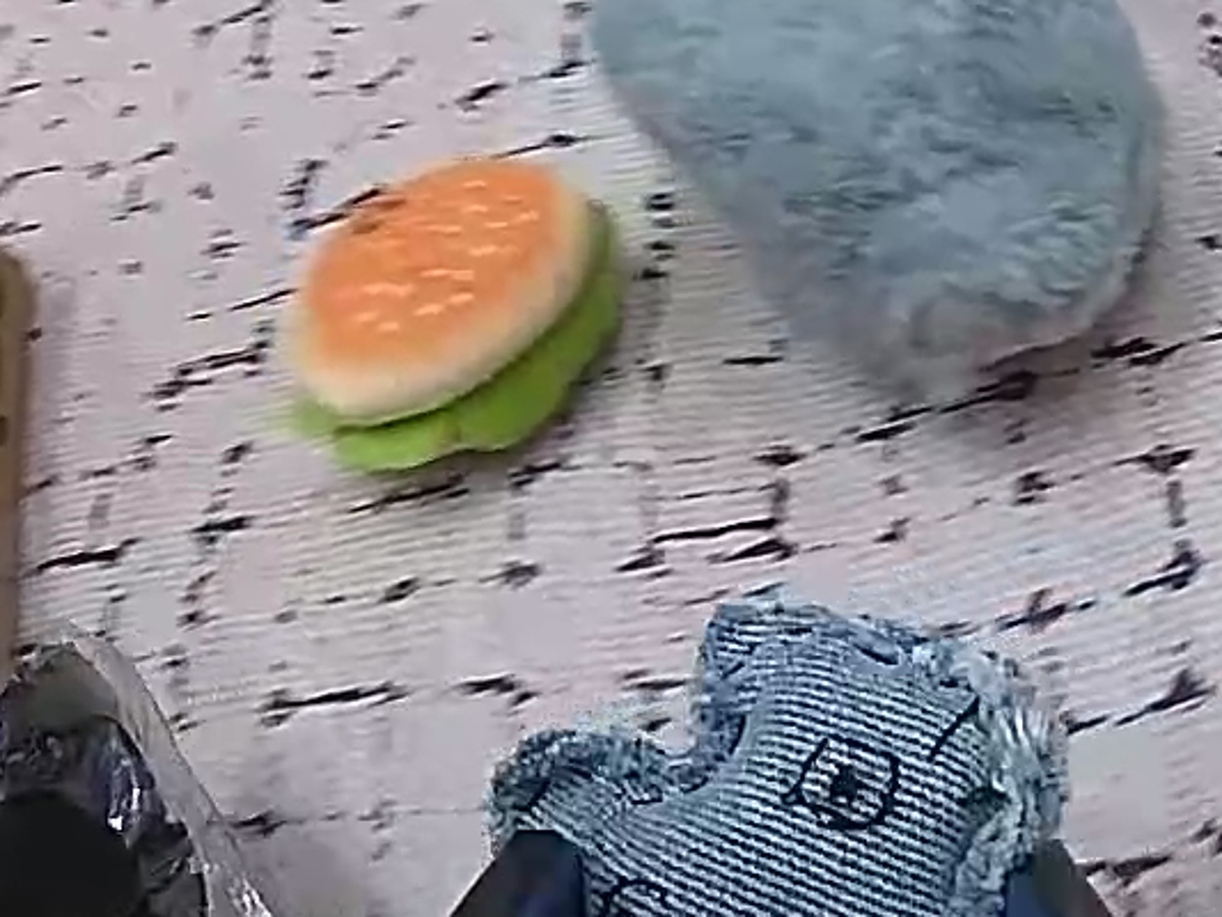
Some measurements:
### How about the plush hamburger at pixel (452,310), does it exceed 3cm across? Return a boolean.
True

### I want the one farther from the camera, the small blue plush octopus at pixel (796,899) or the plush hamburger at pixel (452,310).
plush hamburger

